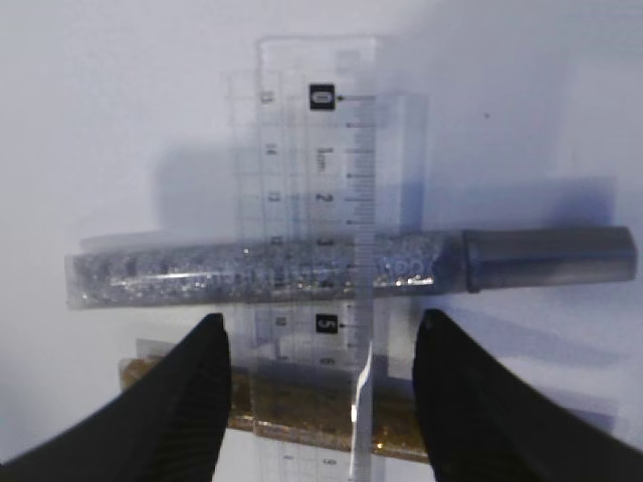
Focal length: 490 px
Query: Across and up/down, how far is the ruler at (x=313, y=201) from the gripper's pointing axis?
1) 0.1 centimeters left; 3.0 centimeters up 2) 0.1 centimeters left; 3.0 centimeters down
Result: 1)
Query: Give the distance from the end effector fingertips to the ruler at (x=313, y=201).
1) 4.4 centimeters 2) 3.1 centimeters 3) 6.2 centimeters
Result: 2)
